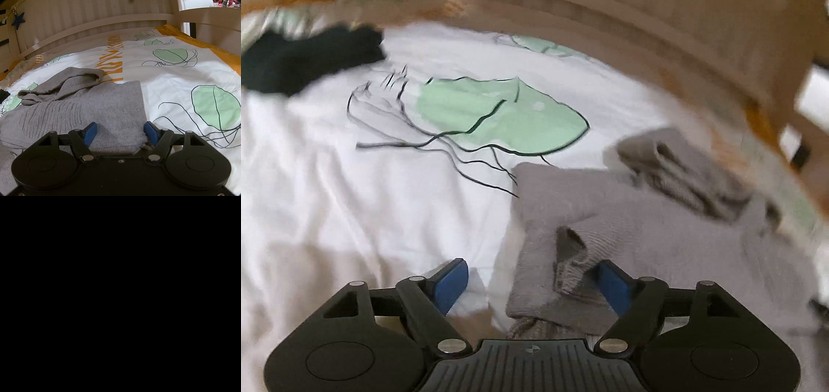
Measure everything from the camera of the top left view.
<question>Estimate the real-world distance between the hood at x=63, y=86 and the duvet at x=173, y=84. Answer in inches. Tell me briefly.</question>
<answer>Straight-line distance, the hood at x=63, y=86 to the duvet at x=173, y=84: 9.7 in.</answer>
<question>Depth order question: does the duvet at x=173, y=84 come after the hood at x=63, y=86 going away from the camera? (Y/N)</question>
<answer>N</answer>
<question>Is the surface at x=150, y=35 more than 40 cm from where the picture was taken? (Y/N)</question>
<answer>Y</answer>
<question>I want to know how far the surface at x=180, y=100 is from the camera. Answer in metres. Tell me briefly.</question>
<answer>The surface at x=180, y=100 lies at roughly 0.162 m from the camera.</answer>
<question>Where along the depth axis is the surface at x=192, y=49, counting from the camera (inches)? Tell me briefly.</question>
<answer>The surface at x=192, y=49 appears at a camera distance of 13.1 in.</answer>
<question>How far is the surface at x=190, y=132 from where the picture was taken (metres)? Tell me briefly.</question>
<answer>In this image, the depth of the surface at x=190, y=132 is roughly 0.081 m.</answer>
